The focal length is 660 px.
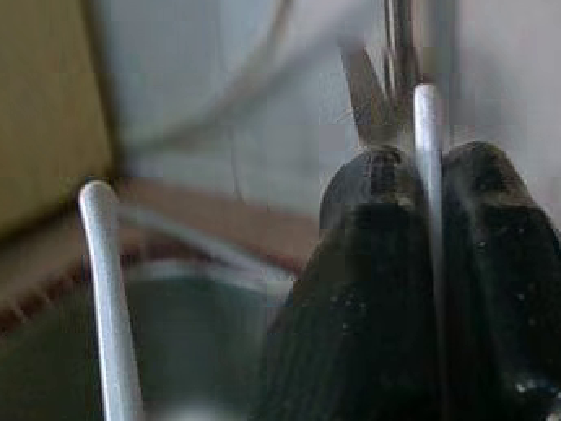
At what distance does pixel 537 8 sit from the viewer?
36.9 centimetres

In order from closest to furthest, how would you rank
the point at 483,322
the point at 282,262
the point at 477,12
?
the point at 483,322 → the point at 477,12 → the point at 282,262

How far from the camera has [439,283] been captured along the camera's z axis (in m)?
0.08

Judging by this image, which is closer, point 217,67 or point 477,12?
point 477,12

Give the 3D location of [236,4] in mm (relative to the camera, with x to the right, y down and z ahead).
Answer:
(-33, -154, 484)

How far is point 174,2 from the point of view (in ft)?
1.69

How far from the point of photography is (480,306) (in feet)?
0.21

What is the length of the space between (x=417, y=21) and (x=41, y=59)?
291 millimetres

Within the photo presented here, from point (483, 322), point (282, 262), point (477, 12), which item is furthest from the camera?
point (282, 262)

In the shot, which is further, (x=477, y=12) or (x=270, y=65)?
(x=270, y=65)

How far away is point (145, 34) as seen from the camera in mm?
546

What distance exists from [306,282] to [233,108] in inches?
18.36

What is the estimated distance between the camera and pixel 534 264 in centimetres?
6.2

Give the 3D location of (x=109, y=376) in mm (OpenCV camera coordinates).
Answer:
(-22, 21, 92)

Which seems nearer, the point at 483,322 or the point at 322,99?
the point at 483,322

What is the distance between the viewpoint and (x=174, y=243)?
51.5 centimetres

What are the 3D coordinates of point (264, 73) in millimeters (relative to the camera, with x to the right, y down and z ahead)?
(-12, -104, 494)

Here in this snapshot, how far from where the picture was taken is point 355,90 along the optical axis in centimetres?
37.9

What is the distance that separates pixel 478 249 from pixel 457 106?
0.38m

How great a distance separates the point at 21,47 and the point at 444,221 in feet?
1.60

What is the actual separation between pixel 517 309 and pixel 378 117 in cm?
32.9

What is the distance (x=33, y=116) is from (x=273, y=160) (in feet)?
0.60

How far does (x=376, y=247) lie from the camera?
68 millimetres
